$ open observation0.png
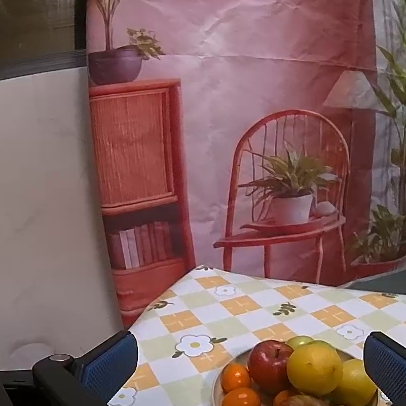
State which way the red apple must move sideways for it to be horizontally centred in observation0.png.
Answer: left
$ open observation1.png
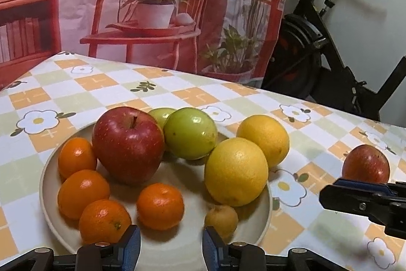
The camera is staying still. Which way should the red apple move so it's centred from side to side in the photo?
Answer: right
